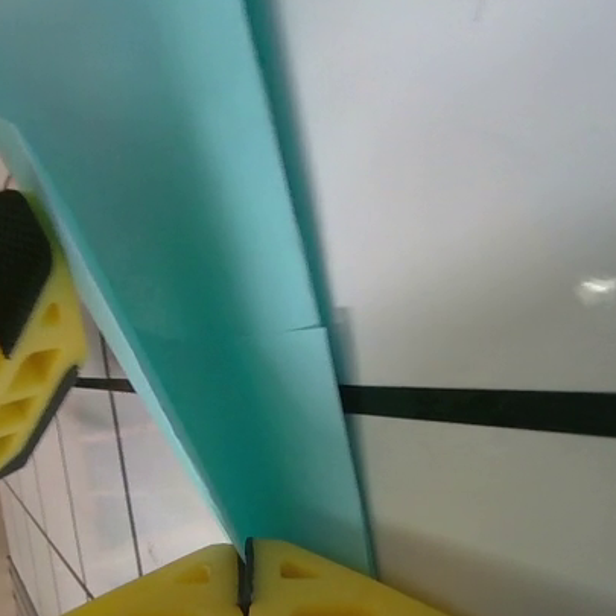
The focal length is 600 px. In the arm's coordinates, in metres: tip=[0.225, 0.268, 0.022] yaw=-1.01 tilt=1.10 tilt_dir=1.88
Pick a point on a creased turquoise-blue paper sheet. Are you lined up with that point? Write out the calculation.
Creased turquoise-blue paper sheet: at (117, 93)
Spot straight below the gripper: (311, 555)
Offset right in the picture ≈ -0.030 m
Offset up in the picture ≈ 0.074 m
Picture right, in the arm's axes = (cos(yaw), sin(yaw)) = (cos(-1.01), sin(-1.01)) = (0.532, -0.847)
Picture up, in the arm's axes = (-sin(yaw), cos(yaw)) = (0.847, 0.532)
Move = offset right × picture right + offset up × picture up = -0.030 × (0.532, -0.847) + 0.074 × (0.847, 0.532) = (0.047, 0.065) m
Target = tip + move = (0.225, 0.268) + (0.047, 0.065) = (0.272, 0.333) m
Length of the move = √(0.047² + 0.065²) = 0.080 m
Lined up (within 0.02 m)? 0.080 ≥ 0.02, so no
